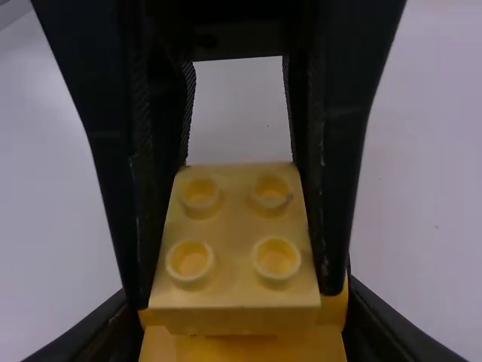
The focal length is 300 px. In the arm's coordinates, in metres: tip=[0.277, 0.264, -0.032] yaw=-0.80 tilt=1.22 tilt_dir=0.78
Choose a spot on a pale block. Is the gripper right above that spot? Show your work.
Pale block: at (235, 233)
Going straight down, the gripper lands at: (244, 292)
Gap right in the picture ≈ -0.001 m
Gap up in the picture ≈ 0.001 m
Picture right, in the arm's axes = (cos(yaw), sin(yaw)) = (cos(-0.80), sin(-0.80)) = (0.697, -0.717)
Picture up, in the arm's axes = (-sin(yaw), cos(yaw)) = (0.717, 0.697)
Move = gap right * picture right + gap up * picture up = -0.001 * (0.697, -0.717) + 0.001 * (0.717, 0.697) = (0.000, 0.001) m
New position = tip + move = (0.277, 0.264) + (0.000, 0.001) = (0.277, 0.265) m
Distance to move = sqrt(0.000^2 + 0.001^2) = 0.001 m
Lined up (within 0.02 m)? 0.001 < 0.02, so yes
